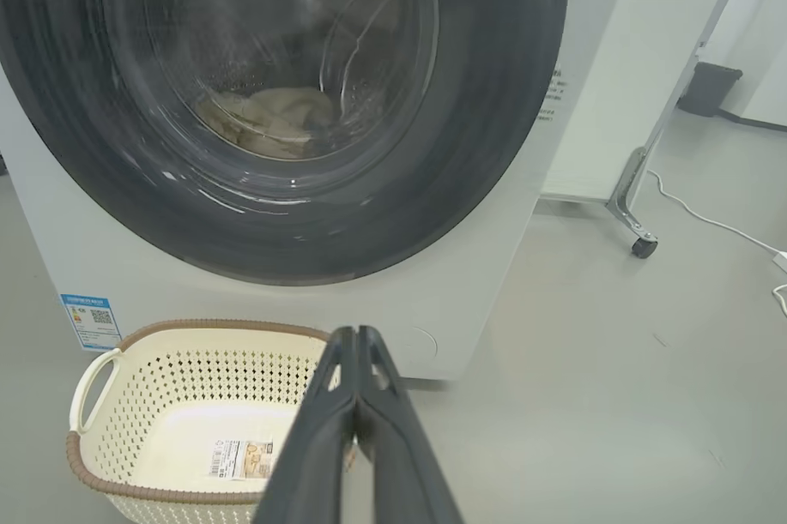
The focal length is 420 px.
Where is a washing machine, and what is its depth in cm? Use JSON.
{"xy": [372, 185], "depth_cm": 44.8}
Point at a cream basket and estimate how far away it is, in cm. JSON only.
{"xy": [208, 380], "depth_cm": 59.8}
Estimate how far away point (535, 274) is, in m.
0.987
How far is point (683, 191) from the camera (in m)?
1.545
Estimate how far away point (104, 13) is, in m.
0.367
